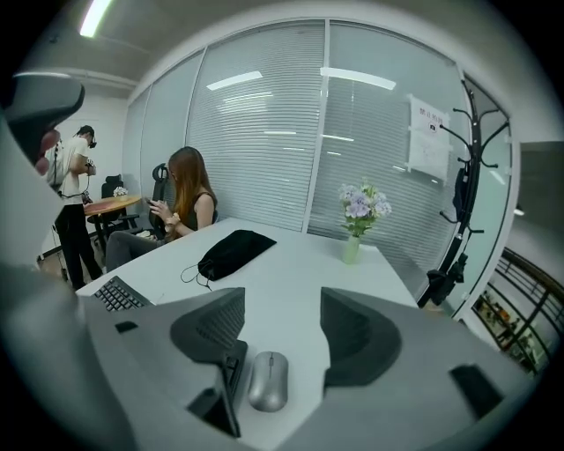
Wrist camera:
Q: What is the Euclidean distance between pixel (183, 173) and pixel (169, 168)? Use centimeters.
A: 11.7 centimetres
Q: What depth would a depth sensor at the camera report for pixel (362, 223)? Use centimeters.
A: 40.7 centimetres
Q: In this picture, how far from the camera is pixel (215, 151)? Use centimeters.
A: 81.0 centimetres
Q: Tell me the distance between the camera and pixel (248, 324). Use centimeters.
A: 24.3 centimetres
Q: As seen in the photo, which lies farther from the camera: pixel (245, 134) or pixel (183, 173)?
A: Pixel (245, 134)
